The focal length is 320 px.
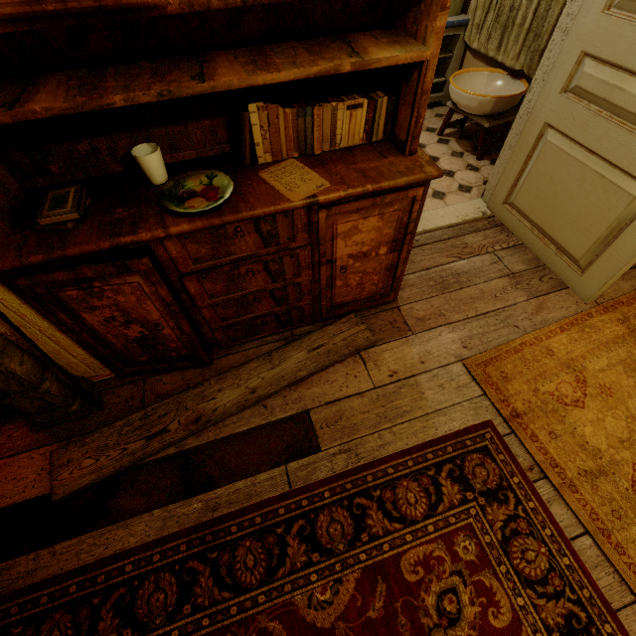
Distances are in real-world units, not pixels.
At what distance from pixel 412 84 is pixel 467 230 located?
61.2 inches

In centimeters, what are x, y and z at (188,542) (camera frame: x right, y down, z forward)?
(-59, 101, 144)

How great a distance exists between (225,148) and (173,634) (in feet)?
6.91

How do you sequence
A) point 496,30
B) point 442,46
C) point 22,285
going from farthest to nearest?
point 442,46 > point 496,30 > point 22,285

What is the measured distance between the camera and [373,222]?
5.18 ft

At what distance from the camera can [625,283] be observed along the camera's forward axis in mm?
2258

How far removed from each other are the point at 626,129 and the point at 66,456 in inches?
133

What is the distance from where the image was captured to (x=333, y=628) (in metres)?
1.26

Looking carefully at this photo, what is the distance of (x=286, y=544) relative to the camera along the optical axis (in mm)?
1425

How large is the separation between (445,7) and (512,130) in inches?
64.1

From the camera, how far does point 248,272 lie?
5.16 feet

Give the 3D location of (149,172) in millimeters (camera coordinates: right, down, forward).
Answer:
(-721, -623, 1361)

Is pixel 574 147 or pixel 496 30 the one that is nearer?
pixel 574 147

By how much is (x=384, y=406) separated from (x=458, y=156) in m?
2.84

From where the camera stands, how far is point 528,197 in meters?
2.33

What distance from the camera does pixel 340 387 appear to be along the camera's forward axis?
1859mm

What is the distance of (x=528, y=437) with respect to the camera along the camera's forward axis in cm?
166

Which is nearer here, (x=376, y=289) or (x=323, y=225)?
(x=323, y=225)

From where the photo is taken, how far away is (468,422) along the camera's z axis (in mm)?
1725

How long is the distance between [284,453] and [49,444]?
4.17ft

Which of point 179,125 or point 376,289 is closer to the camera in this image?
point 179,125

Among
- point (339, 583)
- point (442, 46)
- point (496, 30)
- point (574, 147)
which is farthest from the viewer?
point (442, 46)

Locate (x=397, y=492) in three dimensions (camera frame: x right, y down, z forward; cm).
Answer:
(39, 84, 153)
